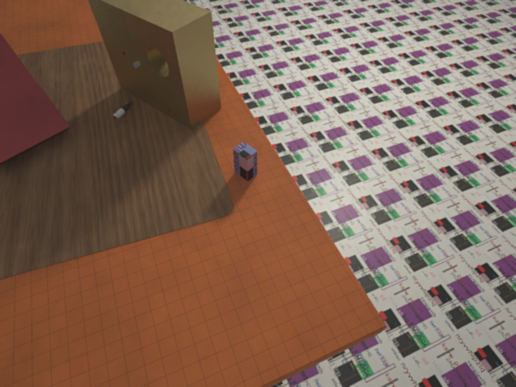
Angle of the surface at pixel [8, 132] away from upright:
38 deg
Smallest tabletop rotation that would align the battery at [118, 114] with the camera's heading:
23 deg
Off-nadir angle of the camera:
37 deg
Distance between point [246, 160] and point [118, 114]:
27.4 cm
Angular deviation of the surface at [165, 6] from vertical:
90 deg
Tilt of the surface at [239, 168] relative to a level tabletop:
90 deg
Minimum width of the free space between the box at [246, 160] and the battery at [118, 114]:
24.1 cm
